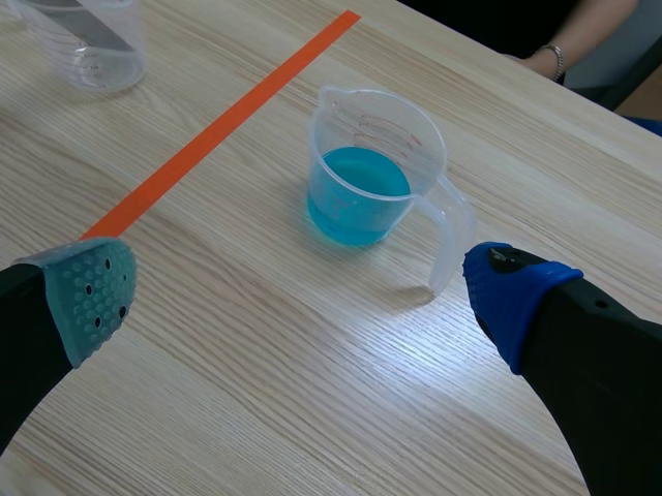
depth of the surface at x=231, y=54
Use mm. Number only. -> 407
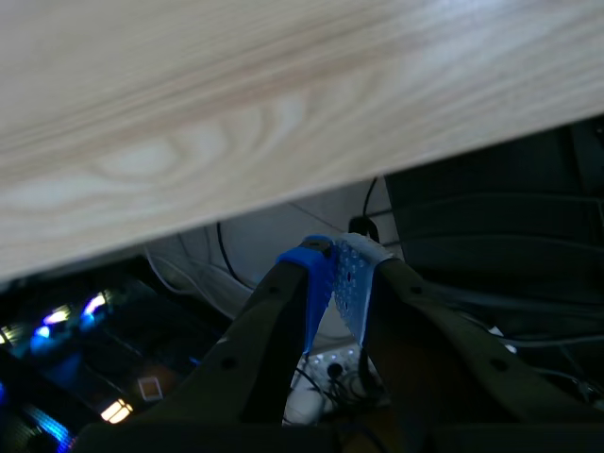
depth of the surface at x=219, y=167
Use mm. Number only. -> 139
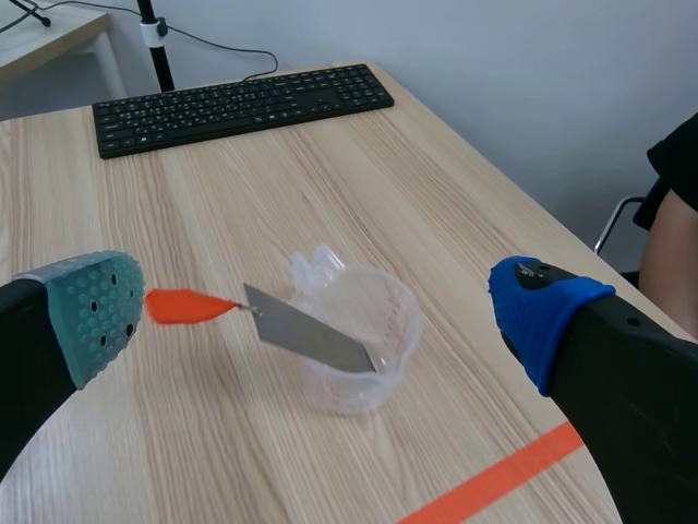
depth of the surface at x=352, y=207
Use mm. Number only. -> 501
